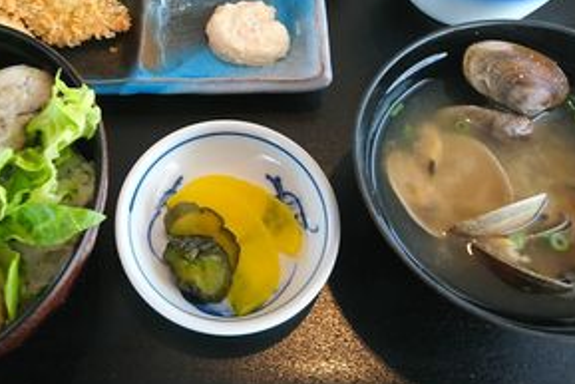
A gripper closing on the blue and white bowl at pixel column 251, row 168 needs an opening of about 8.9 cm.
